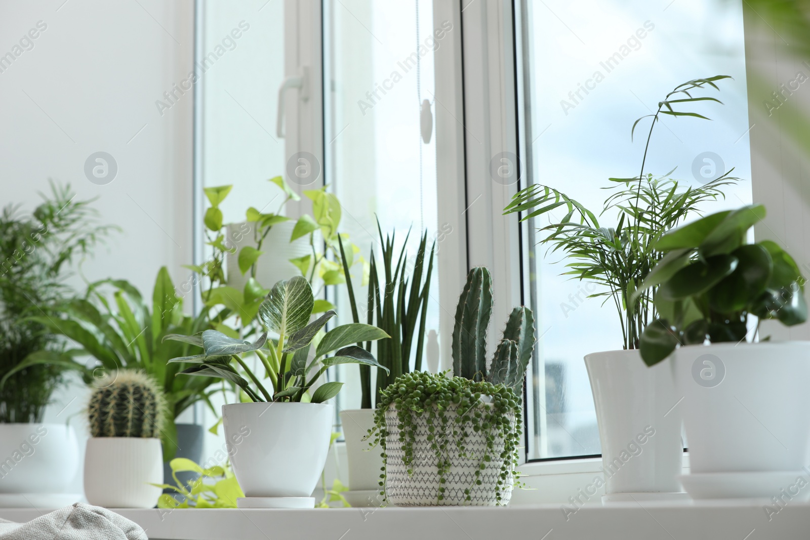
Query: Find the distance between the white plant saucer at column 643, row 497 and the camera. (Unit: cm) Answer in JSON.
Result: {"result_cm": 122}
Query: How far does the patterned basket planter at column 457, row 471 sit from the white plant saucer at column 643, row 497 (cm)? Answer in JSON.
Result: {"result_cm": 21}
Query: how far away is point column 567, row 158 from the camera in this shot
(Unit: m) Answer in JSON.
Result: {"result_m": 1.62}
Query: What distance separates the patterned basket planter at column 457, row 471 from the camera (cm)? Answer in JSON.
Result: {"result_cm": 128}
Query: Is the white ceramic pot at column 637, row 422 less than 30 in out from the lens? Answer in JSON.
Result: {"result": false}
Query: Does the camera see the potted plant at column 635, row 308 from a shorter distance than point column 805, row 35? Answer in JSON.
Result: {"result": false}
